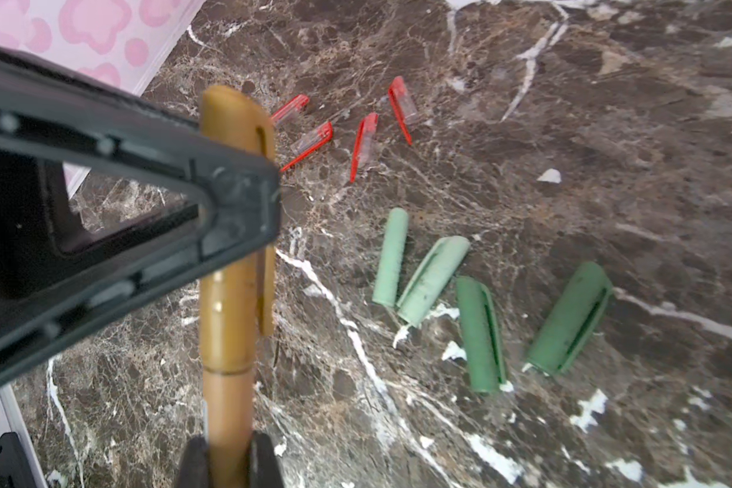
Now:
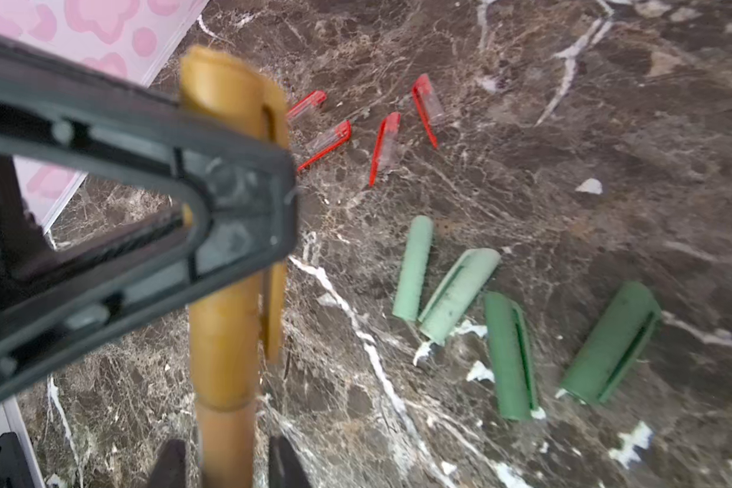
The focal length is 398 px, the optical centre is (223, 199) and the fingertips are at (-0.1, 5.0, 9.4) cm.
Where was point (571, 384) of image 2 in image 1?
[535, 358]
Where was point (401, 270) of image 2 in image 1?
[380, 259]
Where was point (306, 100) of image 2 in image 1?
[290, 104]
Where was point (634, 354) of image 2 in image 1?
[590, 328]
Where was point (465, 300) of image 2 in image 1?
[439, 285]
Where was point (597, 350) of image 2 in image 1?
[557, 326]
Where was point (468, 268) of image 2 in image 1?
[441, 255]
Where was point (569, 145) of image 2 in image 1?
[531, 139]
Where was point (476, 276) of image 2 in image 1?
[448, 262]
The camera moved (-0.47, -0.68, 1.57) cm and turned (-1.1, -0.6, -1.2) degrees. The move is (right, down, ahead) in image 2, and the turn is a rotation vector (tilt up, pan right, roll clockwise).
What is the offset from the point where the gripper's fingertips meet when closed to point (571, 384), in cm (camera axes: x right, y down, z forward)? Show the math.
In image 1: (535, 358)
Lens distortion: small
Corrected for the turn = (535, 358) rotated by (1.1, 0.6, 1.2) degrees = (536, 357)
Parallax in x = 536 − 571 = -35 px
Pixels from centre = 536 − 223 = 313 px
Depth = (focal length × move right − pixels from centre × move ahead) ÷ parallax = (398 × (-0.47) − 313 × 1.57) ÷ (-35) = (-187.06 − 491.41) ÷ (-35) = -678.47 ÷ (-35) = 19.4 cm
Right of the camera ≈ 17.1 cm
Down from the camera ≈ 8.5 cm
From the fingertips = (right, down, depth) − fingertips = (17.1, 8.5, 19.4) − (-0.1, 5.0, 9.4) = (17.2, 3.5, 10.0) cm
Would closing now pinch that exact spot? no
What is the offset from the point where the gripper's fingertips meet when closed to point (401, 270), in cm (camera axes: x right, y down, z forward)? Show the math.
In image 1: (380, 259)
Lens distortion: small
Corrected for the turn = (380, 259) rotated by (1.1, 0.6, 1.2) degrees = (383, 255)
Parallax in x = 383 − 401 = -18 px
Pixels from centre = 383 − 223 = 160 px
Depth = (focal length × move right − pixels from centre × move ahead) ÷ parallax = (398 × (-0.47) − 160 × 1.57) ÷ (-18) = (-187.06 − 251.2) ÷ (-18) = -438.26 ÷ (-18) = 24.3 cm
Right of the camera ≈ 10.9 cm
Down from the camera ≈ 4.0 cm
From the fingertips = (right, down, depth) − fingertips = (10.9, 4.0, 24.3) − (-0.1, 5.0, 9.4) = (11.0, -1.0, 14.9) cm
Would closing now pinch that exact spot? no
